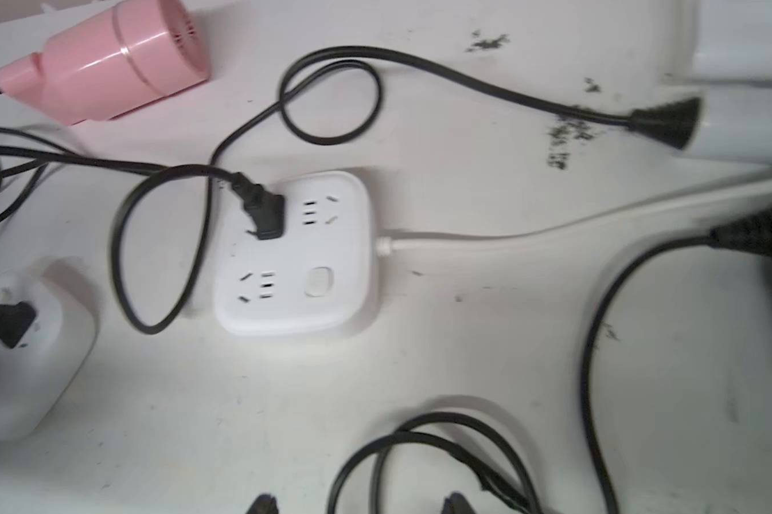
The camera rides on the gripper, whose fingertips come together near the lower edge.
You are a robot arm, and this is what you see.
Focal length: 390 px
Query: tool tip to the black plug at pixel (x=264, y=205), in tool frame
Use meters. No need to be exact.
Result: 0.06 m left, 0.03 m up, 0.15 m forward
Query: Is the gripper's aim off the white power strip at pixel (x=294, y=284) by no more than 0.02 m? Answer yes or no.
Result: no
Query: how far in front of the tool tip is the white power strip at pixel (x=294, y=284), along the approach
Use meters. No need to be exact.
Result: about 0.14 m
